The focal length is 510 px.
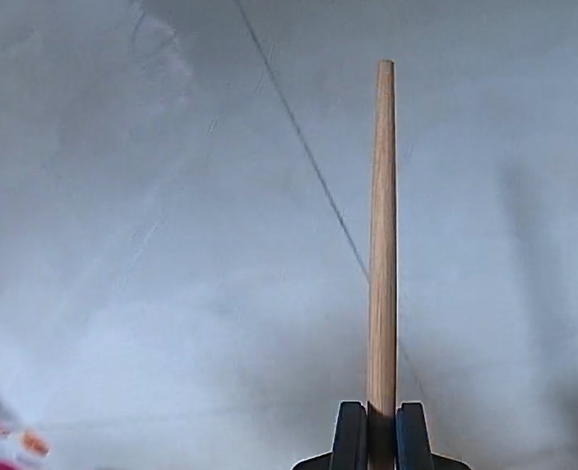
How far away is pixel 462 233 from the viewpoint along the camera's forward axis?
209 mm

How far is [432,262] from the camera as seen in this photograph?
0.221 m

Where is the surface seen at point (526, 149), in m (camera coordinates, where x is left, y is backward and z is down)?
(-0.090, -0.181, -0.035)

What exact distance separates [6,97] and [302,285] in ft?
0.603

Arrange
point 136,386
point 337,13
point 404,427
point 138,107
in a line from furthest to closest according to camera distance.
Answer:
point 136,386
point 138,107
point 337,13
point 404,427

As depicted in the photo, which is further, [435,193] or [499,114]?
[435,193]

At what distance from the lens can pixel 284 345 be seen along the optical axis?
0.274 m

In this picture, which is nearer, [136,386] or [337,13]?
[337,13]

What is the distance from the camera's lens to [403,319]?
0.243 metres

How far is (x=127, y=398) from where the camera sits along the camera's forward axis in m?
0.351

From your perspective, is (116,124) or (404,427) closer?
(404,427)

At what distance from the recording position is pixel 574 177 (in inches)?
7.09

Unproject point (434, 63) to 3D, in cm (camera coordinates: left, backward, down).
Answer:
(-5.0, -17.3, -6.3)

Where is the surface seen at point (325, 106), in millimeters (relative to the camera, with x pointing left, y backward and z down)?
(-13, -194, -50)

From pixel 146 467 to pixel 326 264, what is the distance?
29.9cm

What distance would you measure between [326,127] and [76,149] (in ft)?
0.413

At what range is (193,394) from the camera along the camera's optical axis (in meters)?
0.325

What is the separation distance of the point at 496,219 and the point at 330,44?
9.9 centimetres

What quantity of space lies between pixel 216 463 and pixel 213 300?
0.587 ft

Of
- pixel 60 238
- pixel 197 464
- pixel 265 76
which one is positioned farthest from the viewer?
pixel 197 464

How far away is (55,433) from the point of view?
0.430m

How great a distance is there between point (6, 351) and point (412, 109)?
0.360 metres

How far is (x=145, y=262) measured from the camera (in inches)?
10.49
